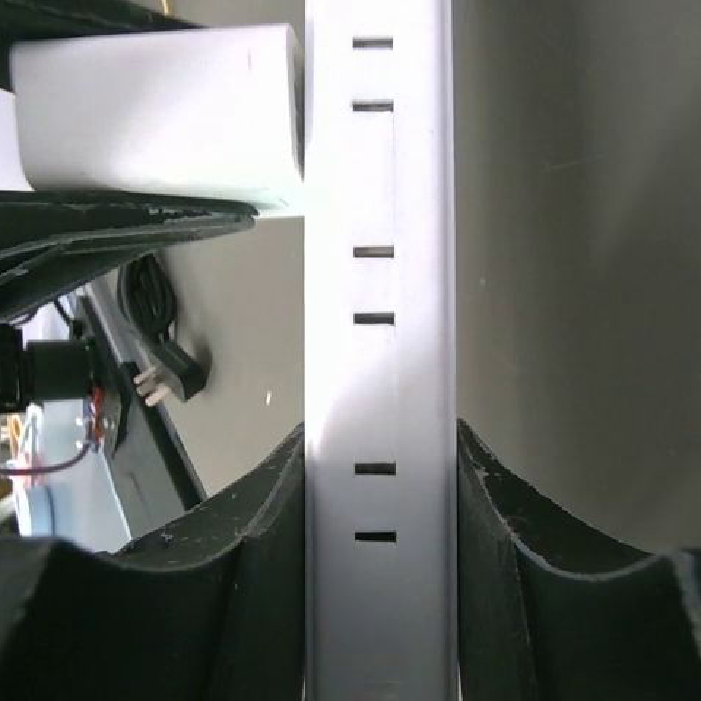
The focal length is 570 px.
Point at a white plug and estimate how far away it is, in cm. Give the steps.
Pixel: (189, 113)
Endpoints: (18, 120), (301, 120)
Size in the image = 301 − 18 = 283 px
True size ≈ 5.6 cm
Distance = focal length × true size / size in the image = 570 × 5.6 / 283 = 11.3 cm
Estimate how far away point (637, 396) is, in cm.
16.0
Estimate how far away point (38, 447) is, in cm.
91.9
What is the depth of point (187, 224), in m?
0.13
